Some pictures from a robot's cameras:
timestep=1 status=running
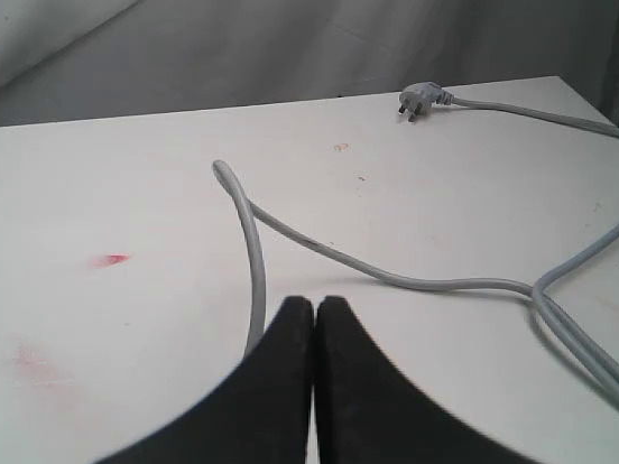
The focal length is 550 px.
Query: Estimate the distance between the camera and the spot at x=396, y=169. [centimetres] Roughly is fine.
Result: About 53 cm.
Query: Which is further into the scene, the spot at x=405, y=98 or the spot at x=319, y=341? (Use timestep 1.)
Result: That's the spot at x=405, y=98.
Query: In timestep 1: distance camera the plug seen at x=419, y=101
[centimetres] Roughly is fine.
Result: Roughly 60 cm.
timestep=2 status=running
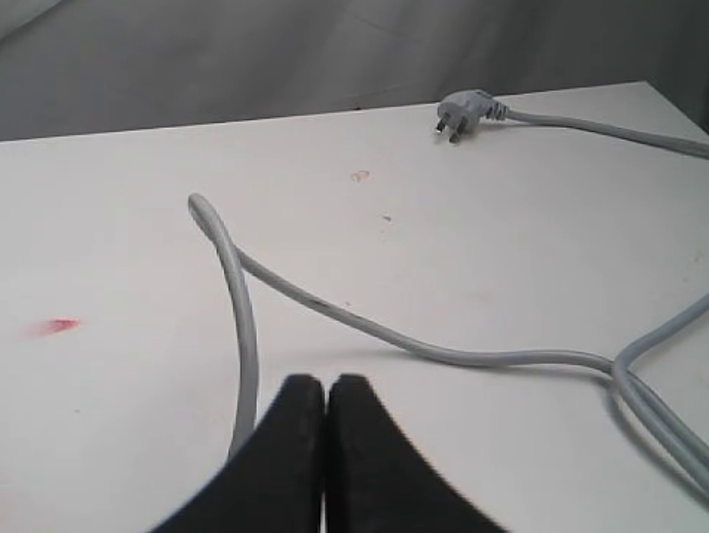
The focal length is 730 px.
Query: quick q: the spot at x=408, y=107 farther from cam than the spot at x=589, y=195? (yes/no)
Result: yes
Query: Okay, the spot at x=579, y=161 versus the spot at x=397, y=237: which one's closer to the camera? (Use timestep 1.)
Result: Should be the spot at x=397, y=237.
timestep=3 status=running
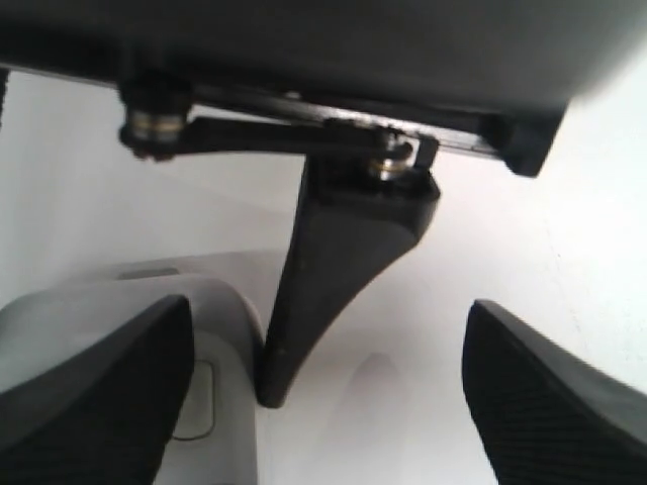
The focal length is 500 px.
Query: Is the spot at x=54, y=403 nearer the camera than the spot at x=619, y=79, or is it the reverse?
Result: The nearer one is the spot at x=54, y=403.
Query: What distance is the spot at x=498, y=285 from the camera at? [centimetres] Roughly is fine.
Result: 15 cm from the camera.
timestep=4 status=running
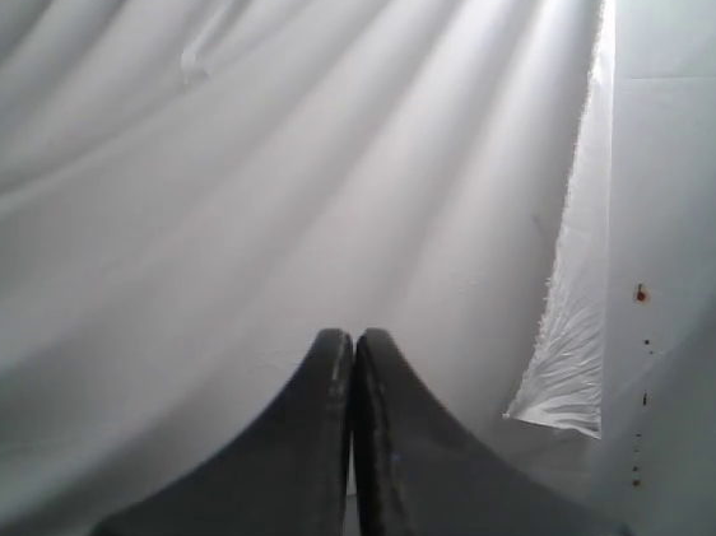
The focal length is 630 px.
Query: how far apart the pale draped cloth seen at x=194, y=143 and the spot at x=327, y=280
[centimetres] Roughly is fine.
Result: They're about 26 cm apart.
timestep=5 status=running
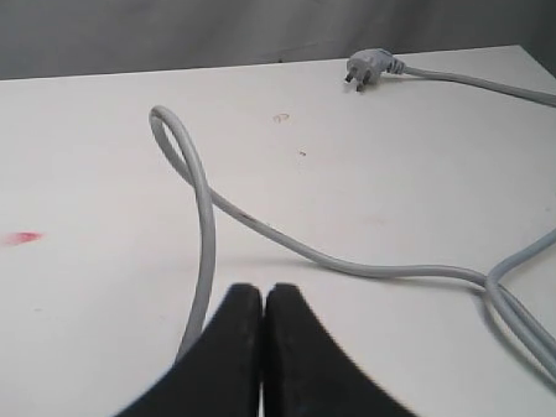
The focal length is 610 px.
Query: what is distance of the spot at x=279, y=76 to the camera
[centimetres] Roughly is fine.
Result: Somewhere near 65 cm.
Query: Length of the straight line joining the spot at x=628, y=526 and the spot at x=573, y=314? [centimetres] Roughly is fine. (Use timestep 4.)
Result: Close to 30 cm.
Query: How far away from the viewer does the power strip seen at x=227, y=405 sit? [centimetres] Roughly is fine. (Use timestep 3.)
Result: Estimated at 12 cm.
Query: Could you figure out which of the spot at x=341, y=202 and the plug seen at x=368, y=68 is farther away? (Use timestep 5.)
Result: The plug seen at x=368, y=68.
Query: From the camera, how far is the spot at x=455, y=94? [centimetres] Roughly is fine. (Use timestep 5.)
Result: 60 cm or so.
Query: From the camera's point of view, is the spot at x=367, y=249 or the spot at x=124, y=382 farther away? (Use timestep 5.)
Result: The spot at x=367, y=249.
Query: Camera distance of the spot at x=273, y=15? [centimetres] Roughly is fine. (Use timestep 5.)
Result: About 95 cm.
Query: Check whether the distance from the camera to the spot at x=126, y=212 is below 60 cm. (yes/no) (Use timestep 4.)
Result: no
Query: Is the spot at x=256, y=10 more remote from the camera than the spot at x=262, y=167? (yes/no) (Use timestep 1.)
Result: yes
